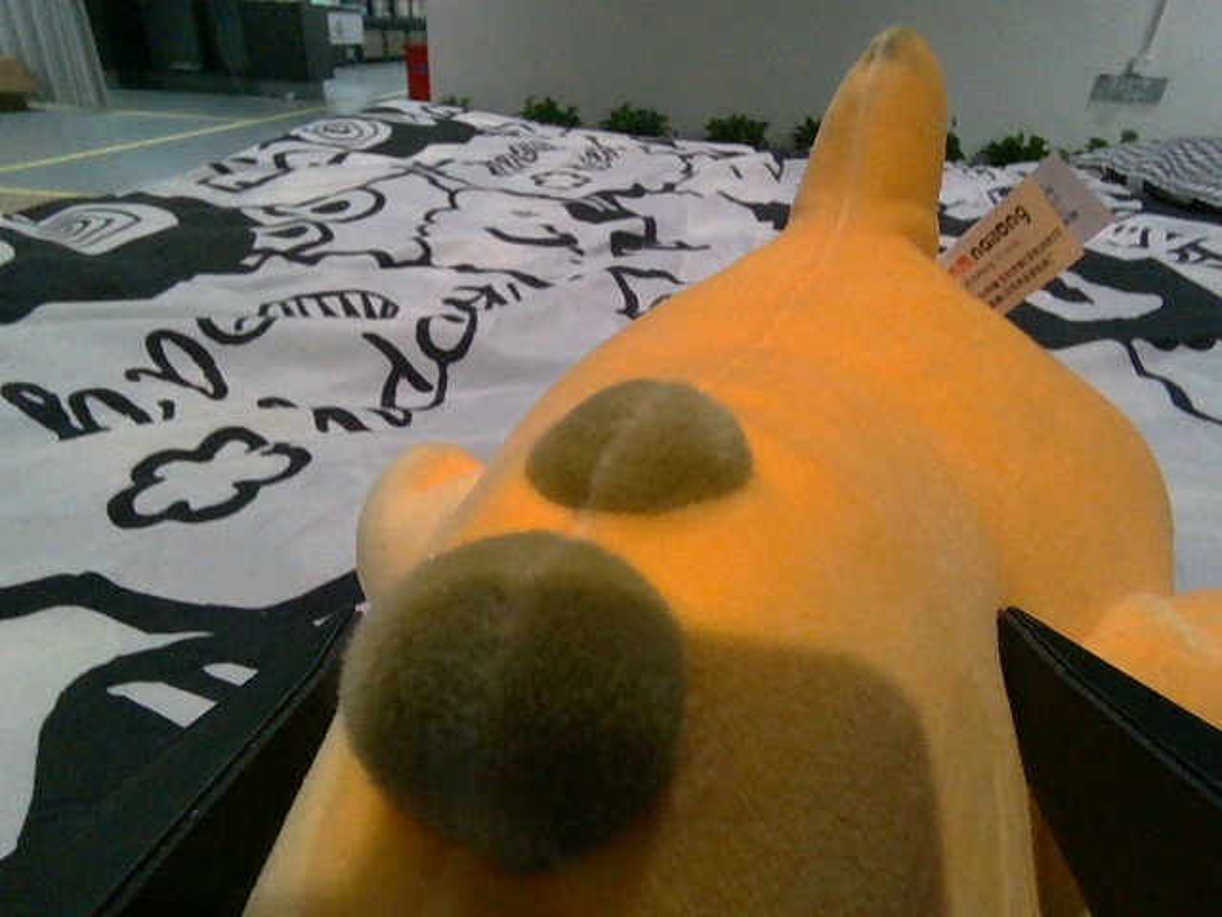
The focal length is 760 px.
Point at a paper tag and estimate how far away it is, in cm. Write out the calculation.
Pixel: (1022, 232)
Opposite edges: (998, 206), (1060, 272)
Size in the image = sqrt((1060 - 998)^2 + (272 - 206)^2) = 91 px
Real size: about 2.2 cm
Distance from the camera = focal length * real size / size in the image = 760 * 2.2 / 91 = 18.4 cm
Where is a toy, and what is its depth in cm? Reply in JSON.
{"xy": [804, 554], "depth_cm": 7.6}
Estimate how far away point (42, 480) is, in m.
0.274
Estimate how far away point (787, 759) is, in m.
0.066
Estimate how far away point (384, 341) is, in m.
0.415
